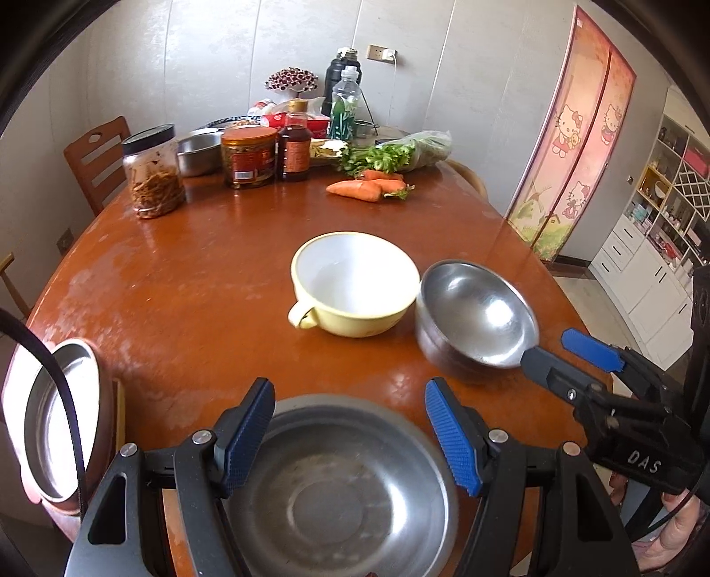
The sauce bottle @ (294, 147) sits 38.9 centimeters from the camera.
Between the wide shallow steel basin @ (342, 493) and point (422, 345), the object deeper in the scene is point (422, 345).
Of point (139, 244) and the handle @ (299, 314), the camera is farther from point (139, 244).
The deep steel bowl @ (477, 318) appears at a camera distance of 23.6 centimeters.
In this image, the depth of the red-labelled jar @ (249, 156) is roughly 36.6 centimeters.
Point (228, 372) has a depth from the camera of 20.1 centimeters.
